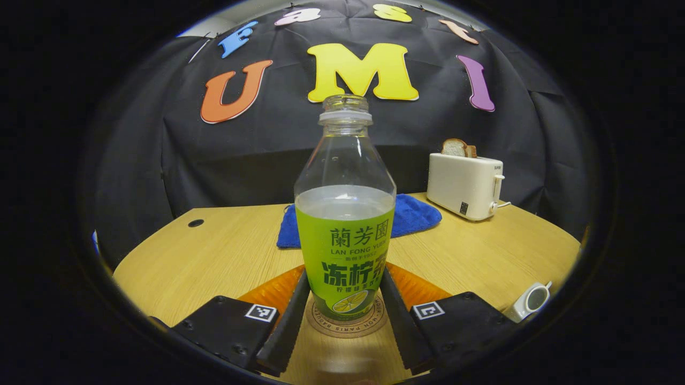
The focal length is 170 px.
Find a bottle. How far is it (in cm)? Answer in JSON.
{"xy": [345, 189], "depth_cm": 8.5}
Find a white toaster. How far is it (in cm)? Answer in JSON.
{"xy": [464, 178], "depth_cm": 29.8}
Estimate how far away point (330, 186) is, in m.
0.086
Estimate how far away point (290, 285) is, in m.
0.102
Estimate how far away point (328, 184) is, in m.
0.086
